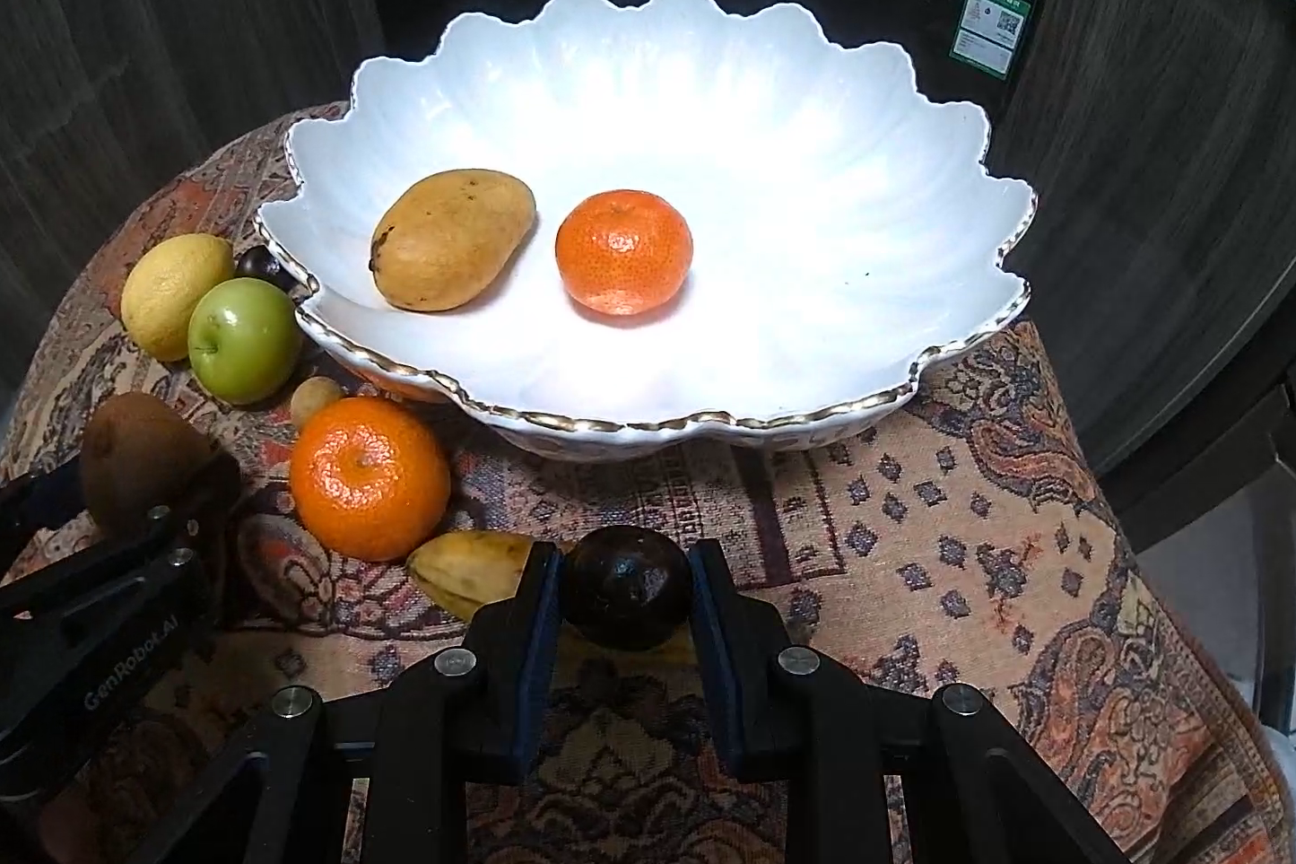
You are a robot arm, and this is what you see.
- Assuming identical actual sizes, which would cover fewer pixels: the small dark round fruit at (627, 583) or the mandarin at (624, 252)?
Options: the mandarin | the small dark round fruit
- the mandarin
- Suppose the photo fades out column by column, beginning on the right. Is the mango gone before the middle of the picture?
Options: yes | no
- no
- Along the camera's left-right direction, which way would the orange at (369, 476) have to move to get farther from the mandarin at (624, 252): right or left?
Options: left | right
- left
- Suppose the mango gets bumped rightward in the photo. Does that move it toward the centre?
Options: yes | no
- yes
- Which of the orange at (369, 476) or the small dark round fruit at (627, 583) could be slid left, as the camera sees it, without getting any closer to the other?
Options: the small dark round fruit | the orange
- the orange
